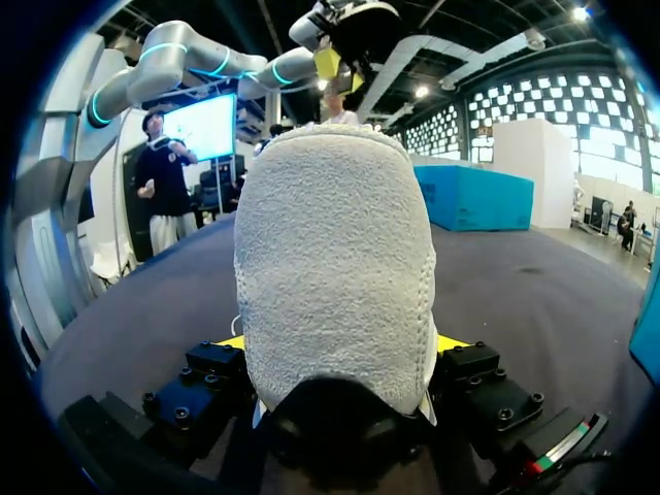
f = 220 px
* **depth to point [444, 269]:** 10 inches
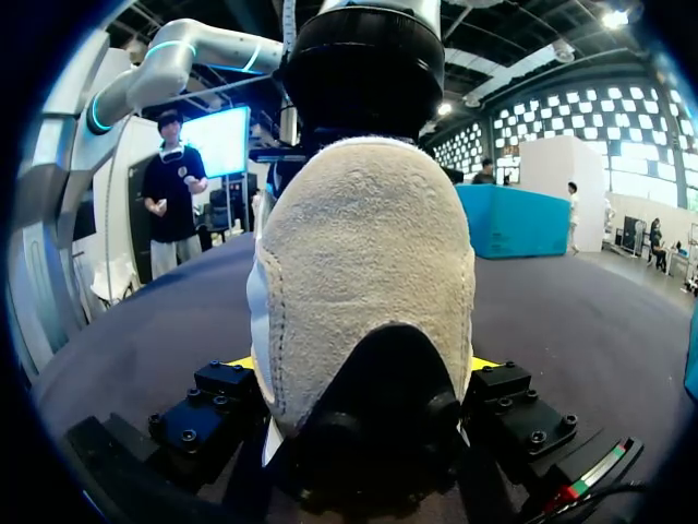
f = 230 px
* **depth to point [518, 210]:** 14 inches
